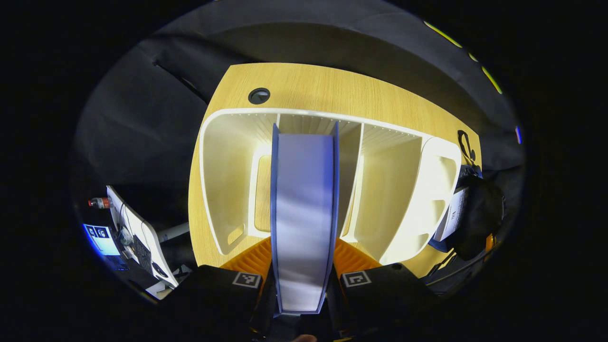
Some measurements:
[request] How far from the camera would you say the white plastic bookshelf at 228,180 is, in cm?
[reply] I'd estimate 19.8 centimeters.
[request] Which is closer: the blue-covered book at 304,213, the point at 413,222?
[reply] That's the blue-covered book at 304,213.
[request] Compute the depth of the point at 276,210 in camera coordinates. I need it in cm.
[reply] Approximately 9.8 centimeters.
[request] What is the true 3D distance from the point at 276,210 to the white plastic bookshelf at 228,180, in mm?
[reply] Best guess: 135 millimeters.
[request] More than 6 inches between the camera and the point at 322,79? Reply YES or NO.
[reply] YES
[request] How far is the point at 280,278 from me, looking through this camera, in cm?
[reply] It's roughly 9.0 centimeters from the lens.
